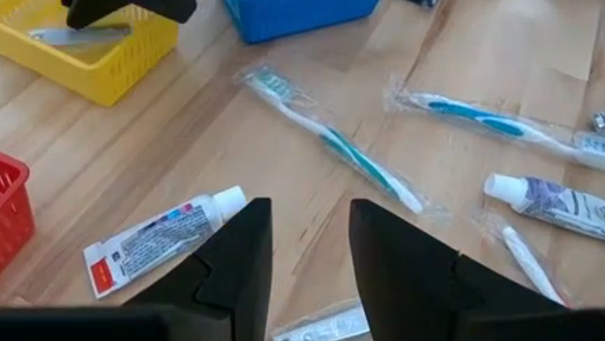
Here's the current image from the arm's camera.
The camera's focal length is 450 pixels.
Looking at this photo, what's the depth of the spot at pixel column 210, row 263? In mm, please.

approx. 73mm

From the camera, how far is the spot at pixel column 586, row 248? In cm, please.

approx. 31.3cm

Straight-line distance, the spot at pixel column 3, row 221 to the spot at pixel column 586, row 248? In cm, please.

approx. 35.9cm

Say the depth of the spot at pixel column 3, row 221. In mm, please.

approx. 236mm

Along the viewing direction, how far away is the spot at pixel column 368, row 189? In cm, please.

approx. 32.1cm

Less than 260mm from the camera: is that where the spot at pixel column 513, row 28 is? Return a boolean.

false

